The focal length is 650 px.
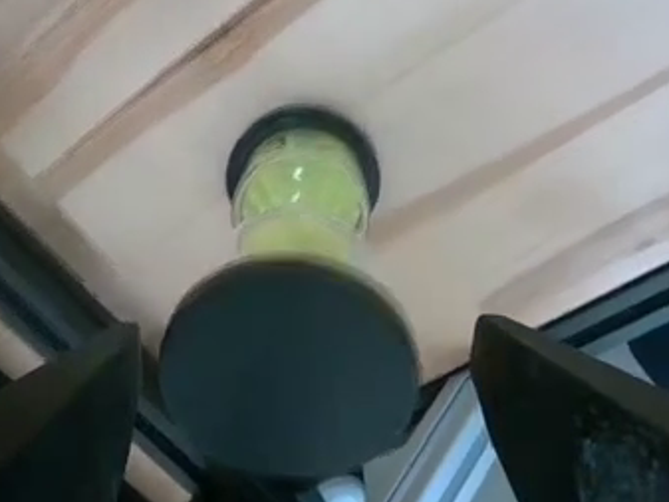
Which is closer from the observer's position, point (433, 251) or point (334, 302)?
point (334, 302)

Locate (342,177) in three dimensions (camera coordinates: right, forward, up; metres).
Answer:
(0.002, 0.179, 0.020)

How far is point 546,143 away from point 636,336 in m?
0.079

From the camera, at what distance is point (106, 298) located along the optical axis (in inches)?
8.82

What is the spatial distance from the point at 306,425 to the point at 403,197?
103 millimetres

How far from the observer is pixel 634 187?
20.6 centimetres

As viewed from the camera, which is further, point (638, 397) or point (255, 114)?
point (255, 114)

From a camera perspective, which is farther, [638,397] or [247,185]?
[247,185]

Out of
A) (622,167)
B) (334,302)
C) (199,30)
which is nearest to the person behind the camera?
(334,302)

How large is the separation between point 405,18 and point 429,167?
0.045 m

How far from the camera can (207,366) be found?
113 millimetres

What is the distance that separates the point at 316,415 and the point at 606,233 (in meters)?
0.135

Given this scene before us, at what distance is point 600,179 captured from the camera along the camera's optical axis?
0.204m

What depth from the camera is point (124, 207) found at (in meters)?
0.206

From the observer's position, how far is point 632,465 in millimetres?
74

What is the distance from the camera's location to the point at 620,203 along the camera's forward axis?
0.208 metres

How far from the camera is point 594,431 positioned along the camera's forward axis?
0.263 ft

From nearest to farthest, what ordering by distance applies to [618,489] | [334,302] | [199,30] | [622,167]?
[618,489]
[334,302]
[199,30]
[622,167]

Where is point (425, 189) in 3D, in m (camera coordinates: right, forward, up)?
(0.028, 0.205, 0.019)

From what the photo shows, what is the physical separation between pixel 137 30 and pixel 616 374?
0.151 m

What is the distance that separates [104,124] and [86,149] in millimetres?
11

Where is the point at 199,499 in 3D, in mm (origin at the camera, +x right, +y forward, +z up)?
(-52, 245, -95)

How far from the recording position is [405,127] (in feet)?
0.638
